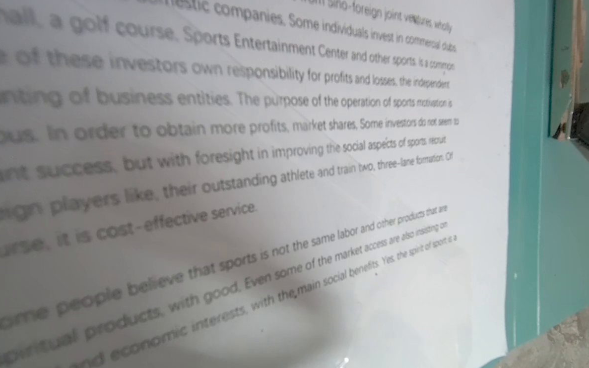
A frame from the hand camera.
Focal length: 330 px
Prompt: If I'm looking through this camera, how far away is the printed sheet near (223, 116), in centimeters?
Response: 8.5

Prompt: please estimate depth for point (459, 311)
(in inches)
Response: 5.4

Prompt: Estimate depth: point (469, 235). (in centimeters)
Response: 13.6

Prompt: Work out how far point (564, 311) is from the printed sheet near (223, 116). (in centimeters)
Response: 24.5

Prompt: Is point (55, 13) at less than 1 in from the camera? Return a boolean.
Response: false

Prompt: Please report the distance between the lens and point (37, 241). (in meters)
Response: 0.069

